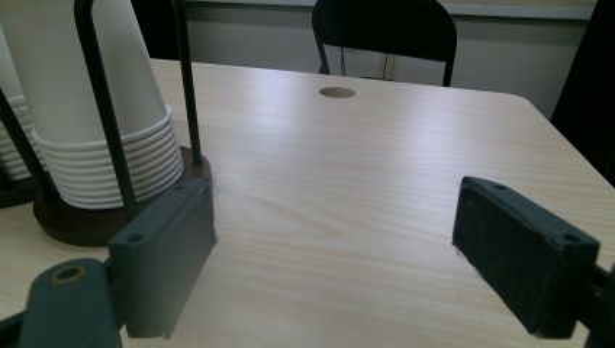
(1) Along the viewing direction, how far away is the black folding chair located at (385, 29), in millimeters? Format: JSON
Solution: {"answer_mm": 894}
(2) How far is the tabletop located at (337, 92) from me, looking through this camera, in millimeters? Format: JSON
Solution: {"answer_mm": 430}
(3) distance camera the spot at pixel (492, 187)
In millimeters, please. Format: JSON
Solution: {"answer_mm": 87}
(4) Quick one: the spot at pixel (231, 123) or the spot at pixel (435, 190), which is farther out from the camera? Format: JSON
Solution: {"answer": "spot at pixel (231, 123)"}
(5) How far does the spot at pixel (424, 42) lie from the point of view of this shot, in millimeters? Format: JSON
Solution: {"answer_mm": 861}
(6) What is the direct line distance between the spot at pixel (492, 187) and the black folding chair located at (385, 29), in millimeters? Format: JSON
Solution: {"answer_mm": 922}
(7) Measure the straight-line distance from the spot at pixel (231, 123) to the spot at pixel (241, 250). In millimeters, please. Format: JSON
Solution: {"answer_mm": 182}
